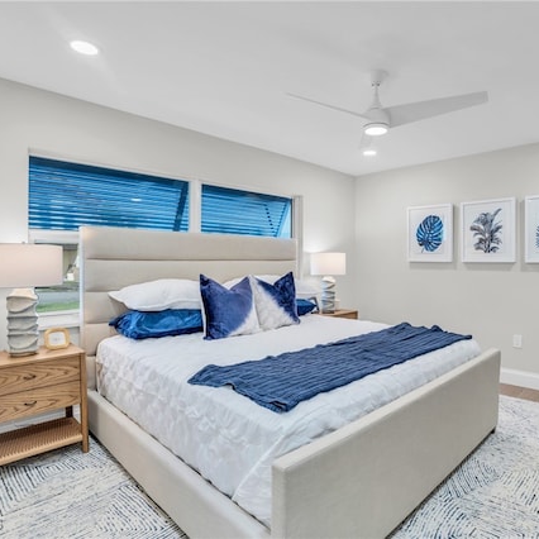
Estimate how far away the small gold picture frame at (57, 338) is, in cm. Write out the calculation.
Opposite edges: (43, 339), (70, 339)
Actual size ≈ 17.4 cm
Size in pixels = 70 - 43 = 27 px
Focal length ≈ 390 px
Distance = focal length · actual size / size in pixels = 390 · 17.4 / 27 = 251.3 cm
